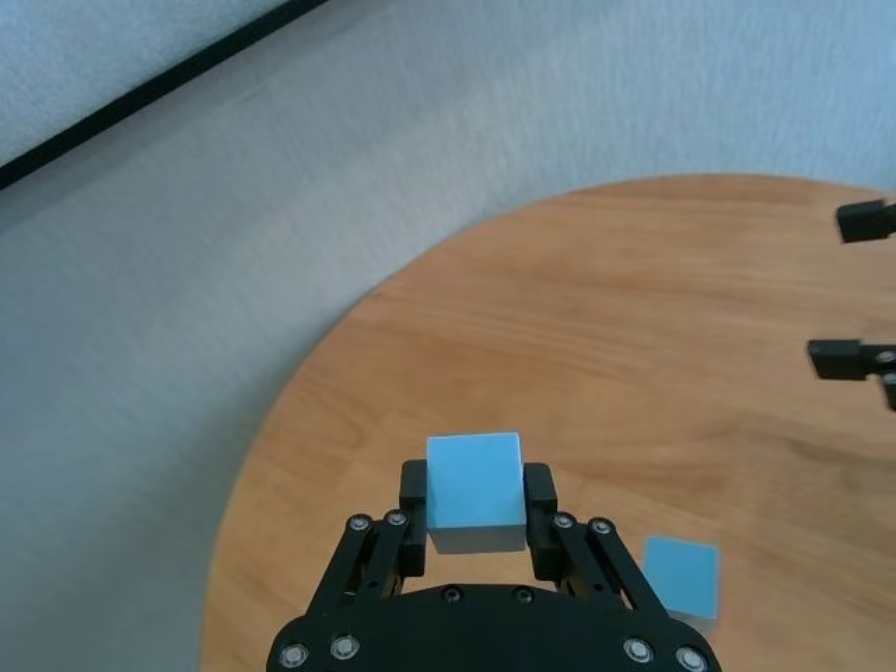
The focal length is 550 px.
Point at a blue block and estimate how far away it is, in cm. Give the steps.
Pixel: (473, 469)
Opposite edges: (471, 434), (478, 552)
Span in the image = √((478 − 471)² + (552 − 434)²) = 118 px
Actual span ≈ 3.6 cm
Depth = focal length × actual span ÷ span in the image = 550 × 3.6 ÷ 118 = 16.8 cm
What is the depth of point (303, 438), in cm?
44.5
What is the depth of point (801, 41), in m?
0.65
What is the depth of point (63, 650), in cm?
58.7
